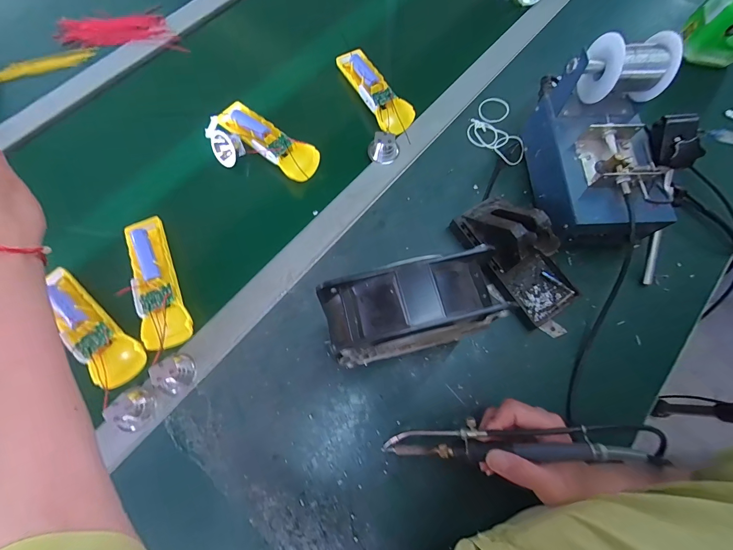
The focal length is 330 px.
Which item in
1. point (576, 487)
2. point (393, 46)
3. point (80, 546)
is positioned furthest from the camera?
point (393, 46)

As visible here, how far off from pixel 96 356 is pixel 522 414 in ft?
1.411

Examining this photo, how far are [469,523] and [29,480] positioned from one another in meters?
0.322

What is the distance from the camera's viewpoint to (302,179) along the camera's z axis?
1.391ft

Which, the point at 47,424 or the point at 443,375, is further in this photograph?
the point at 443,375

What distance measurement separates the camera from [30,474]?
169 millimetres

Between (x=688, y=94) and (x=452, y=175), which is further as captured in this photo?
(x=688, y=94)

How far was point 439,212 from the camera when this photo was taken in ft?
1.405

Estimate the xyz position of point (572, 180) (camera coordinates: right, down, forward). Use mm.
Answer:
(228, -105, 361)

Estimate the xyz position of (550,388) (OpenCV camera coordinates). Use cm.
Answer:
(20.7, 12.8, 36.6)

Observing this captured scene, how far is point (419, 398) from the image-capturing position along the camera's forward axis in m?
0.357

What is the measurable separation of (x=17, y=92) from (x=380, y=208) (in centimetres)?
56.7

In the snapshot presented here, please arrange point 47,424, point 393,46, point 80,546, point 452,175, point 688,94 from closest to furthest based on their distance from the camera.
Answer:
point 80,546 → point 47,424 → point 452,175 → point 688,94 → point 393,46

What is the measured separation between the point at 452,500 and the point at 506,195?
35.7 cm

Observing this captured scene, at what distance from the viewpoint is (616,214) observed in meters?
0.348

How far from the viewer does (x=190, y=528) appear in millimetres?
313

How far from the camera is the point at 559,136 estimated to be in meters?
0.380

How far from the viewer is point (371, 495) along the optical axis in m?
0.327

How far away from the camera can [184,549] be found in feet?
1.006

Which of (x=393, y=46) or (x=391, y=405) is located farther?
(x=393, y=46)

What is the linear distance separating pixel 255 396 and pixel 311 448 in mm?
81

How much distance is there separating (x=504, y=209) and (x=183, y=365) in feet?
1.323

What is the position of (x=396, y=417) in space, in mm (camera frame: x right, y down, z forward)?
(32, 153, 348)
